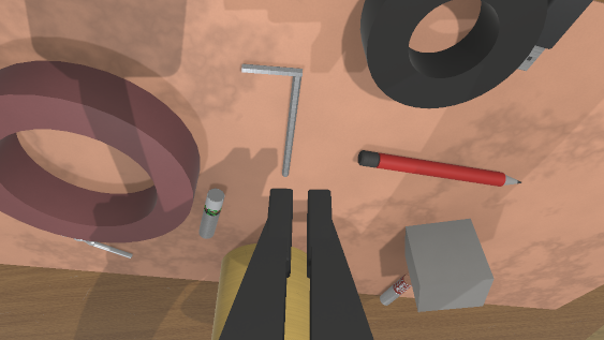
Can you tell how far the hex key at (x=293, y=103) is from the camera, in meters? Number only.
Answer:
0.176
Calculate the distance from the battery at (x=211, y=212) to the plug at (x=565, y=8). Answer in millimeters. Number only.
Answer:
199
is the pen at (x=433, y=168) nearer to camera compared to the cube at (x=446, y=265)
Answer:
yes
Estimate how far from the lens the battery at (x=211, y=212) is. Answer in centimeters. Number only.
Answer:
23.0
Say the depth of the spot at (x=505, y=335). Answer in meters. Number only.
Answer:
0.453
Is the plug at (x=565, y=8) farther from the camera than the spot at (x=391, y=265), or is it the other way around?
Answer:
spot at (x=391, y=265)
